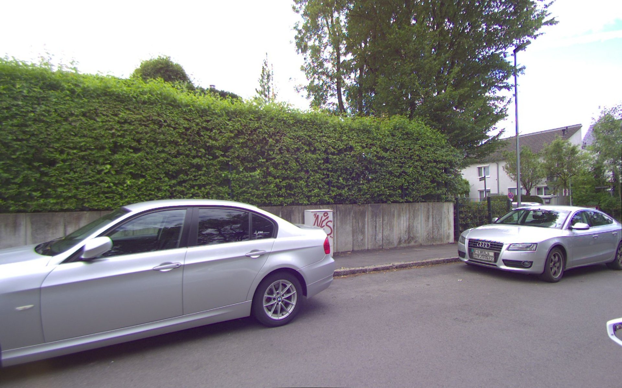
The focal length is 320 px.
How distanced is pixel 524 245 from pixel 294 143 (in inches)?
202

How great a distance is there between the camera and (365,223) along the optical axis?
8581mm

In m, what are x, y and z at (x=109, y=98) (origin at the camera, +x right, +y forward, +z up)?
(-3.79, 5.95, 1.75)

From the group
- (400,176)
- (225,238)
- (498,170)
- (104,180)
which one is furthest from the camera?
(498,170)

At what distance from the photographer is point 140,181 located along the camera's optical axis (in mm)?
5928

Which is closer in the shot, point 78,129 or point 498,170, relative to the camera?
point 78,129

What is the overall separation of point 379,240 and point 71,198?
6.95 meters

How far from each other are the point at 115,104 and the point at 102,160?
1.04 meters

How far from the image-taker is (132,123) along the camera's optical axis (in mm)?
5899

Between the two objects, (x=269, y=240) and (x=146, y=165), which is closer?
(x=269, y=240)

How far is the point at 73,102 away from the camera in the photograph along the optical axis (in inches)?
219

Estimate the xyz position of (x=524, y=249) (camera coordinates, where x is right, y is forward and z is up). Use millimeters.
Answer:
(3873, 5843, -931)

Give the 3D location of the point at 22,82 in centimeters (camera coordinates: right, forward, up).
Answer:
(-488, 534, 184)

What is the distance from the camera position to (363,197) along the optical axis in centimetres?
861

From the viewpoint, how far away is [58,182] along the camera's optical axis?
539cm

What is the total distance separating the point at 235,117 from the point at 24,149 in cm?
367

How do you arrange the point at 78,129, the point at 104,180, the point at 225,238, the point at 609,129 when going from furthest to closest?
the point at 609,129, the point at 104,180, the point at 78,129, the point at 225,238

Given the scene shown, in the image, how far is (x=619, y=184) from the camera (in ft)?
87.0

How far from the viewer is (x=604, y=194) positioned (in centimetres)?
2650

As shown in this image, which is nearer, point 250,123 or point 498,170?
point 250,123

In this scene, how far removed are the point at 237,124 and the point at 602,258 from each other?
28.1 feet

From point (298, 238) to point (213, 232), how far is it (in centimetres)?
156

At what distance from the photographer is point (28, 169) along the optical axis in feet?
19.8
